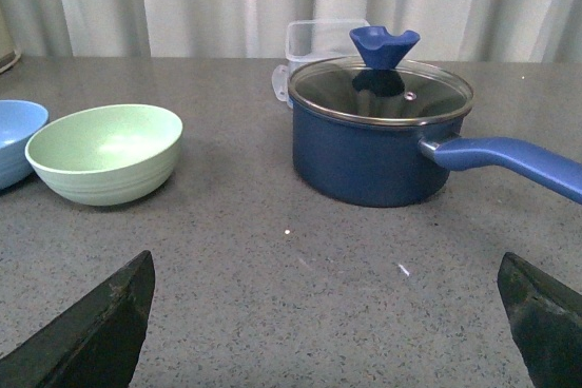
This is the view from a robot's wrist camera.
The arm's lateral step to align the jaws with the long blue handle near (581, 183) is 16.5 cm right.
Right now, the green bowl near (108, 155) is 38.8 cm from the gripper tips.
The remaining forward travel before the fingers are even with the long blue handle near (581, 183) is 13.0 cm.
